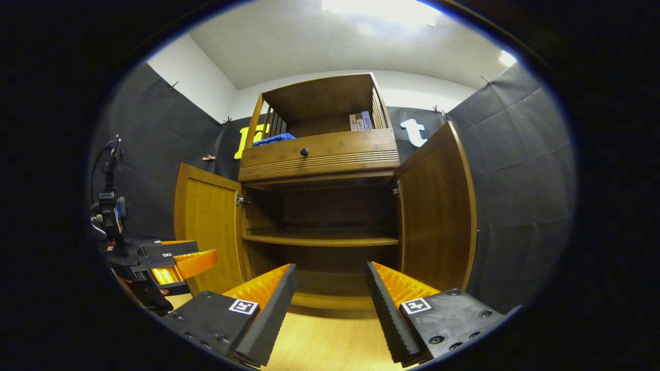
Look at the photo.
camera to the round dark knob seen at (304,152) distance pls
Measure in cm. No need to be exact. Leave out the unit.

49

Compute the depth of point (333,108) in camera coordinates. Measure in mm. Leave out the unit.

874

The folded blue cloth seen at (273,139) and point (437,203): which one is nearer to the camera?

point (437,203)

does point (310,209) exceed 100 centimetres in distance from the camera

no

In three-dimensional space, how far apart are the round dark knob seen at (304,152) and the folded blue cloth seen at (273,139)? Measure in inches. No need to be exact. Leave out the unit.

8

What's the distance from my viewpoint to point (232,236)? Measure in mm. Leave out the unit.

466

